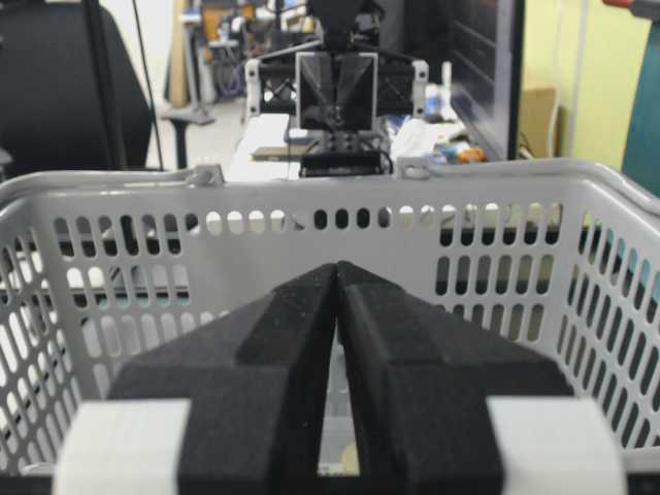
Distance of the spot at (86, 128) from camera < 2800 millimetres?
yes
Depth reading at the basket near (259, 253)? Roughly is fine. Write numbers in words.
four hundred twenty-two millimetres
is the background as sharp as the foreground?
No, the background looks a bit softer than the foreground.
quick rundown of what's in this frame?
A light grey plastic basket with slotted sides fills most of the view, with dark gripper fingers reaching in from the bottom edge. Behind it there's a cluttered workspace with a black mechanical rig, a dark chair back on the left and a monitor-like panel on the right.
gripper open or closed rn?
It looks closed, with the two dark fingers meeting at their tips.
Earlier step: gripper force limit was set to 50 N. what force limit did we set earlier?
The gripper force limit was set to 50 N.
